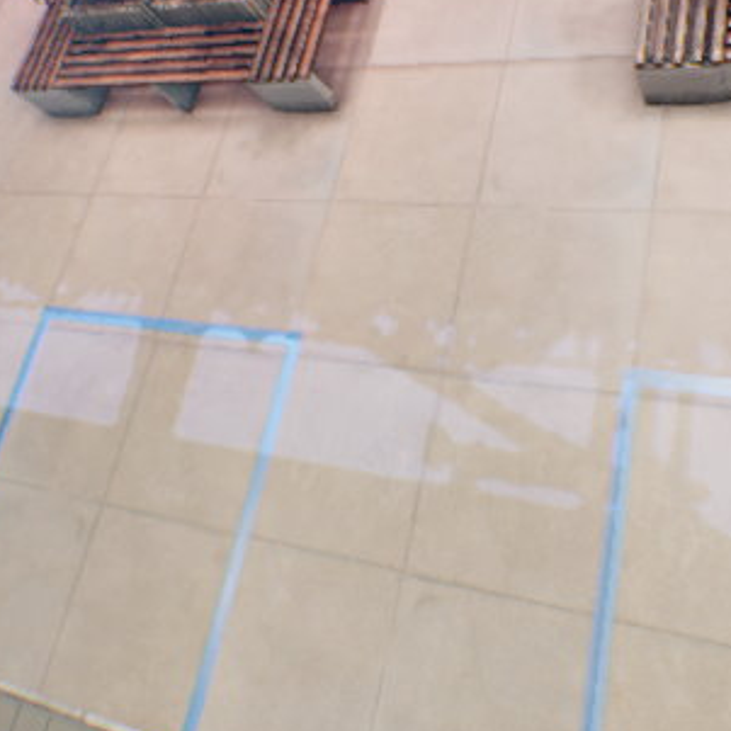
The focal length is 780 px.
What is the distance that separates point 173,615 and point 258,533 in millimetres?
940

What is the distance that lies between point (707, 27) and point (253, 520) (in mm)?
5631

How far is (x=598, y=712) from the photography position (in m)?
5.27

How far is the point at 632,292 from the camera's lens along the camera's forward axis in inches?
227

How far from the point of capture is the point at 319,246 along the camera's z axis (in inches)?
285

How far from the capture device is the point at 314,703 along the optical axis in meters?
6.21

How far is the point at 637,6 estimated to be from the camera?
249 inches

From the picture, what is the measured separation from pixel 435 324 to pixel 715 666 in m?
3.14

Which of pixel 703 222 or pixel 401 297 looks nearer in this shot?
pixel 703 222

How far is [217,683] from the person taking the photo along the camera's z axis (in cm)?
662

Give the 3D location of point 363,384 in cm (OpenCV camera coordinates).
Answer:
(2, 12, 667)

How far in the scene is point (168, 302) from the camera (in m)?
7.90

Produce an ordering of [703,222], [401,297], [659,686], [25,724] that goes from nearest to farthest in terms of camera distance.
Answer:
[659,686] → [703,222] → [401,297] → [25,724]

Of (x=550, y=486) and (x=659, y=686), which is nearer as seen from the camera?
(x=659, y=686)

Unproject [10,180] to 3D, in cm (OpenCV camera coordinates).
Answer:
(-407, -223, 951)

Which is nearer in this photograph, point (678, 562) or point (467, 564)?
point (678, 562)

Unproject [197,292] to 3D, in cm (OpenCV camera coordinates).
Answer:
(-156, -75, 776)

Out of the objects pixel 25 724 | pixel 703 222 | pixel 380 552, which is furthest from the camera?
pixel 25 724

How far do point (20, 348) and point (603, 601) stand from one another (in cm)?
631

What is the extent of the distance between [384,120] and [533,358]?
286 centimetres

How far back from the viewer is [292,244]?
740 centimetres

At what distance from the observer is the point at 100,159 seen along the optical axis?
8.93 metres

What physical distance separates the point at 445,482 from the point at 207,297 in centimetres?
305
